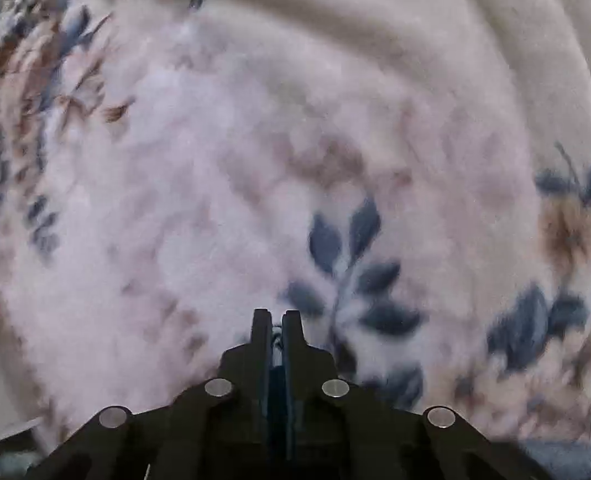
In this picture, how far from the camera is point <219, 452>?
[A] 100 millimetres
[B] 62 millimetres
[B]
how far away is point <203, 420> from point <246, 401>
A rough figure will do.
13 millimetres
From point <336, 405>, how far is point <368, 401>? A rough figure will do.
8 millimetres
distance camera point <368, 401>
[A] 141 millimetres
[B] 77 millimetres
[B]
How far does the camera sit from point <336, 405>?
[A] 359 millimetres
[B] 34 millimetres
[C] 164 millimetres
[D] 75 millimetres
[D]
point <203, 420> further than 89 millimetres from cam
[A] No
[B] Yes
[A]
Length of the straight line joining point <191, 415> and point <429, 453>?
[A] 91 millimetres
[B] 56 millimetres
[B]
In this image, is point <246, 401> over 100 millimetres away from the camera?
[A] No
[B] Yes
[A]
